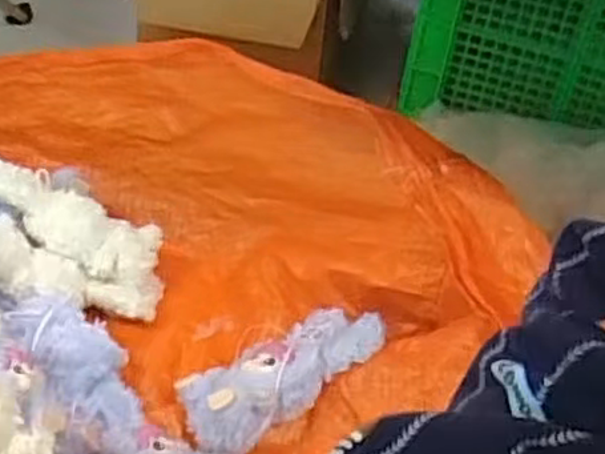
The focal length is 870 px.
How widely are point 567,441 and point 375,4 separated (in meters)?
1.38

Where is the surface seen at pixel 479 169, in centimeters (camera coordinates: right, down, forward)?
(17.7, -5.8, 87.1)

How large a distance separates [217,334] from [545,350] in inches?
25.25

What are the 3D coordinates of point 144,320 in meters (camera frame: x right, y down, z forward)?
(-0.178, 0.104, 0.973)

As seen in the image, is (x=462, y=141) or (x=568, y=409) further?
(x=462, y=141)

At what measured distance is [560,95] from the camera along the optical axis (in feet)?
3.59

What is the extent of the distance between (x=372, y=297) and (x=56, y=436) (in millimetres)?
375

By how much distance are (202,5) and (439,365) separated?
576mm

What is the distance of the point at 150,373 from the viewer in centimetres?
93.7

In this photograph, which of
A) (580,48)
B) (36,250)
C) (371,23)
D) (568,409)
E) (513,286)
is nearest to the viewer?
(568,409)

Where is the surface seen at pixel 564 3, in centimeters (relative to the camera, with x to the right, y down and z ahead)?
(31.2, -26.6, 103.3)

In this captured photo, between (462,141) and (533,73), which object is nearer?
(462,141)

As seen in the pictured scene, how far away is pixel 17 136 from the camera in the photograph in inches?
44.91

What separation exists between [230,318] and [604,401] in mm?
667

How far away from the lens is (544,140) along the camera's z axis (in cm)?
97.1

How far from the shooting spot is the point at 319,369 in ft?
2.92

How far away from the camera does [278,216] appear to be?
103.2 cm

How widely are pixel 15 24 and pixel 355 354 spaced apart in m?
0.88

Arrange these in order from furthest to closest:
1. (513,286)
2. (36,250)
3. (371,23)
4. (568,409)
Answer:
(371,23) > (36,250) > (513,286) > (568,409)

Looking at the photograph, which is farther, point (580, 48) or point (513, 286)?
point (580, 48)

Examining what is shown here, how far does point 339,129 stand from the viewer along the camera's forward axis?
3.111 ft

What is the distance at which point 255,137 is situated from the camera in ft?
3.34

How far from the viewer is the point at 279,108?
3.225ft
